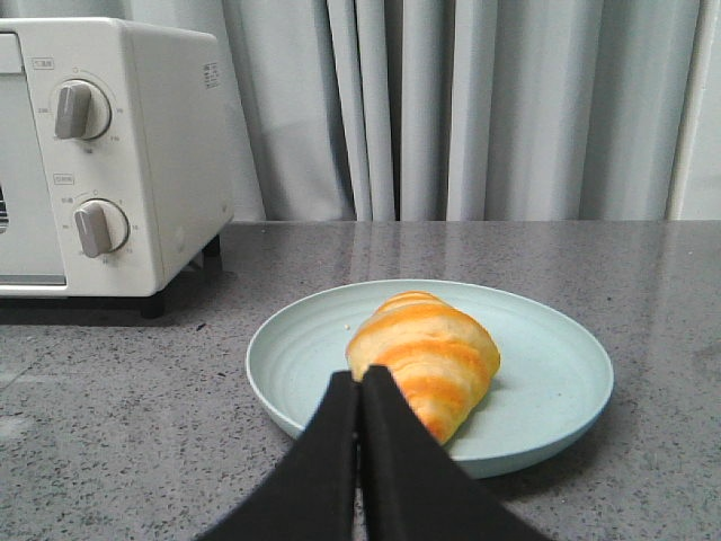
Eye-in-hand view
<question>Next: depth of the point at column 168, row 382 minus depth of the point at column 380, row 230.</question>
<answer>roughly -30.0cm</answer>
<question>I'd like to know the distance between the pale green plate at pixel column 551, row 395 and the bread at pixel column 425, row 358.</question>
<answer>roughly 8.2cm</answer>
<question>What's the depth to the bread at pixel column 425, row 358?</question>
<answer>roughly 27.4cm</answer>
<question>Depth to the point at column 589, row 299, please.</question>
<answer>roughly 44.1cm</answer>
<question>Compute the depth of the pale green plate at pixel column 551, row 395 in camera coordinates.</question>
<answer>roughly 30.4cm</answer>
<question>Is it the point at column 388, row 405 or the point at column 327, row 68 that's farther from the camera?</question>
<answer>the point at column 327, row 68</answer>
